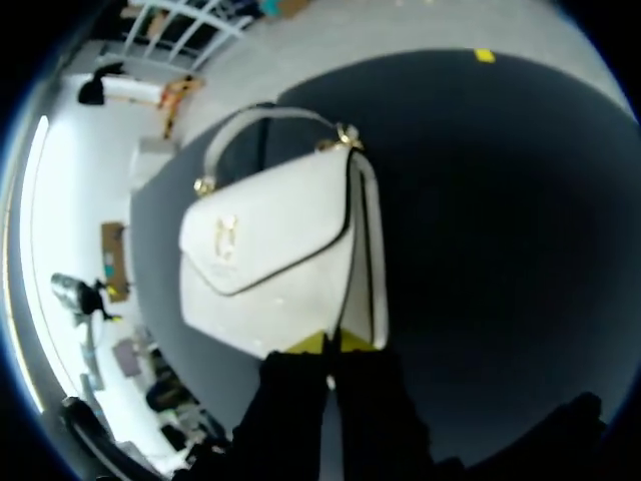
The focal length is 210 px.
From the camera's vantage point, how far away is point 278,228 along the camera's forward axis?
0.418ft

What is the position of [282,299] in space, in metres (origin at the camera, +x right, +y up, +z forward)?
(-0.029, -0.031, 0.127)

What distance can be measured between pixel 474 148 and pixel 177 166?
18.50 inches

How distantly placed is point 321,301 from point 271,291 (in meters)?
0.035

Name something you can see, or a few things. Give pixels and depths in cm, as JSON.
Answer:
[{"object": "bag", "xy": [281, 252], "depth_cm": 12.6}]

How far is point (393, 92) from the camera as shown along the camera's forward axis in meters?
0.127

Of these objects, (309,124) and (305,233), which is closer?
(305,233)

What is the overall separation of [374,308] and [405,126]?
126 millimetres

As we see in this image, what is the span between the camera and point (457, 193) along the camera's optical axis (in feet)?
0.377

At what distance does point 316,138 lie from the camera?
16.3cm

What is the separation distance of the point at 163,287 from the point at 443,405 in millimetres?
594

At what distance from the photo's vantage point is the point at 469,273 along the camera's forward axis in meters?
0.114

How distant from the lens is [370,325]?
123 mm

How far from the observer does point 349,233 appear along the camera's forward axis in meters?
0.110

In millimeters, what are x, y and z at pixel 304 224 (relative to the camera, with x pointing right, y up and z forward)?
(-14, 14, 119)

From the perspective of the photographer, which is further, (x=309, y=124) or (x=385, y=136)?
(x=309, y=124)

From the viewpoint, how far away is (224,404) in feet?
1.044
